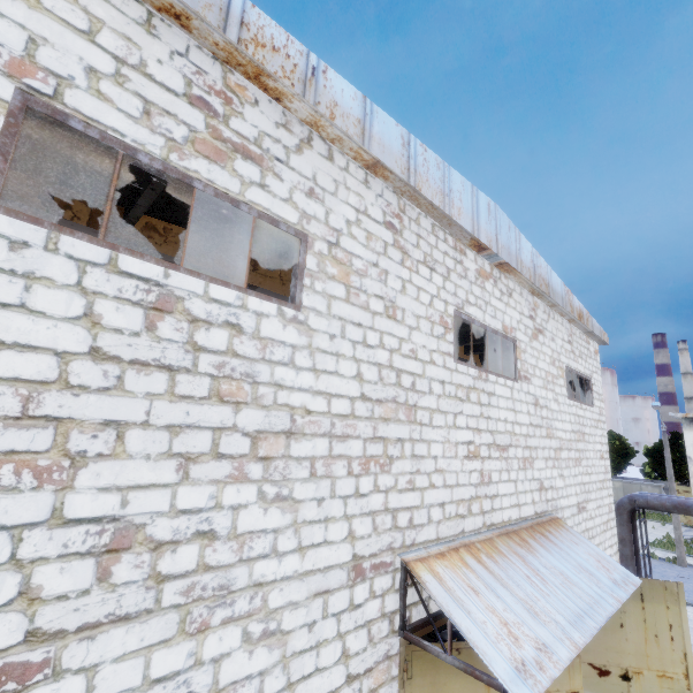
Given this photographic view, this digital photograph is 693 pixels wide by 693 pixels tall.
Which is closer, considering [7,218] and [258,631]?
[7,218]

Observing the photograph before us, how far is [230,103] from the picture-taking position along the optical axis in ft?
13.6

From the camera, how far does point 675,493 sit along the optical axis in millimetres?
25224

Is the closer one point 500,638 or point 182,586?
point 182,586

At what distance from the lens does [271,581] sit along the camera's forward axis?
378cm

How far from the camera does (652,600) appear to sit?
834cm

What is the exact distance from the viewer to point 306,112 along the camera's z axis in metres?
4.74

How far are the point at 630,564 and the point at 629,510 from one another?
6.64 feet

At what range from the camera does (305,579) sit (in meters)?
4.07

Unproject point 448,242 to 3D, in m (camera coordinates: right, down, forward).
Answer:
(1.99, -2.05, 7.26)

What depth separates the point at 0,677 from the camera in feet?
7.78

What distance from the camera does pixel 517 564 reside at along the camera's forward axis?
6267 millimetres

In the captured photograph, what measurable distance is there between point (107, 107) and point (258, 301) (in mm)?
2162

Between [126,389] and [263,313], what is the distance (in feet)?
5.14

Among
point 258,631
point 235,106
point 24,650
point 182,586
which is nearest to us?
point 24,650

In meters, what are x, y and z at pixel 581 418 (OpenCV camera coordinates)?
(7.48, 2.28, 11.88)

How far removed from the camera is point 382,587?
4874mm

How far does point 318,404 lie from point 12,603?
2.98 meters

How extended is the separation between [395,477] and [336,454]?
1.22m

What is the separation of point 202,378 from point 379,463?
2.76 meters

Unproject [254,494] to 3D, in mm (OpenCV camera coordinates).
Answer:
(-943, 1518, 3773)

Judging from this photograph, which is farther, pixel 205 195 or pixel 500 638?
pixel 500 638

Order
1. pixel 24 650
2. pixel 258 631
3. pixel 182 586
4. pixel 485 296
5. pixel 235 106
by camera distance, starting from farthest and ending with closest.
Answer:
pixel 485 296
pixel 235 106
pixel 258 631
pixel 182 586
pixel 24 650
